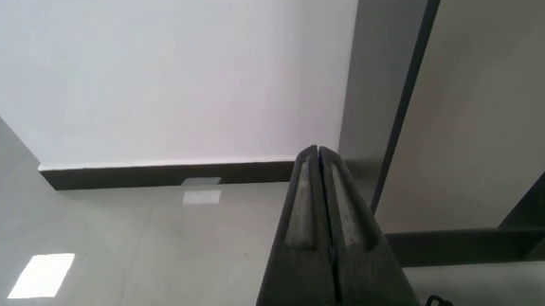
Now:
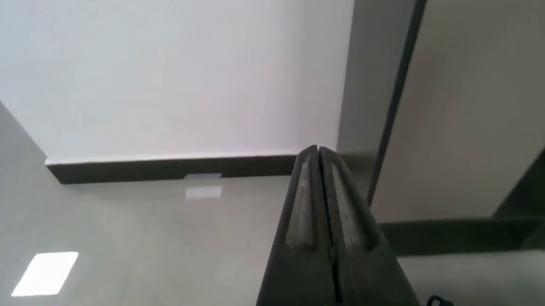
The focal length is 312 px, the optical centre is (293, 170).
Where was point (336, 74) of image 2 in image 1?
[337, 79]
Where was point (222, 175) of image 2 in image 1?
[220, 181]
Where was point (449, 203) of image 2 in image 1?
[455, 214]
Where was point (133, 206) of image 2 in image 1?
[129, 213]
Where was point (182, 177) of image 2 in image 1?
[179, 183]
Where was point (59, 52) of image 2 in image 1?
[51, 56]
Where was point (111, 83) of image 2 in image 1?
[106, 88]
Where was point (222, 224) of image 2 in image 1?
[220, 232]
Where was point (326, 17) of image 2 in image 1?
[328, 21]
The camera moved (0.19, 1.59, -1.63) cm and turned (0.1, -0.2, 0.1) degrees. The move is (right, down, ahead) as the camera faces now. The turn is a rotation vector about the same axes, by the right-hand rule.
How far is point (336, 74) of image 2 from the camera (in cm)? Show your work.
In image 1: (337, 79)
Lens distortion: small
Corrected for the turn = (337, 79) rotated by (-0.1, 0.2, -0.1) degrees = (338, 79)
Shift in y = 79 - 74 = 5 px, too small to triangulate
Depth ≈ 59.6 cm
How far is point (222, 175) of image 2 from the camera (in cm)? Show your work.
In image 1: (220, 181)
Lens distortion: small
Corrected for the turn = (220, 181) rotated by (-0.1, 0.2, -0.1) degrees = (221, 182)
Shift in y = 182 - 175 = 7 px, too small to triangulate
Depth ≈ 75.9 cm
